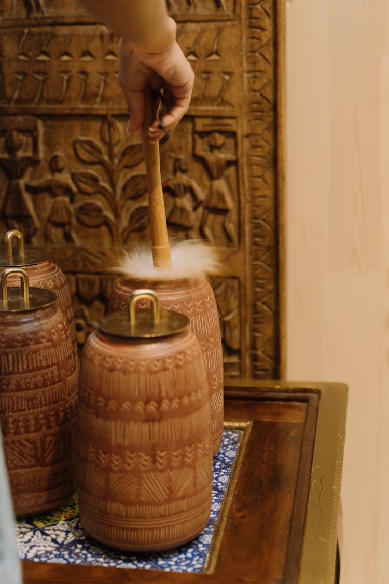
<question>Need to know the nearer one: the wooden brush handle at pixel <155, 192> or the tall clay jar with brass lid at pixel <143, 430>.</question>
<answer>The tall clay jar with brass lid</answer>
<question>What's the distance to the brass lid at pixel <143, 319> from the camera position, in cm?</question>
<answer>129.7 cm</answer>
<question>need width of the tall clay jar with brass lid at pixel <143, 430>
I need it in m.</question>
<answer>0.148 m</answer>
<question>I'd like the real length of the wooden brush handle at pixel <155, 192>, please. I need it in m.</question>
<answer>0.235 m</answer>
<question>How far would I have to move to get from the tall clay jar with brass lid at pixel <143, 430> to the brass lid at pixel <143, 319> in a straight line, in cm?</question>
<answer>12.9 cm</answer>
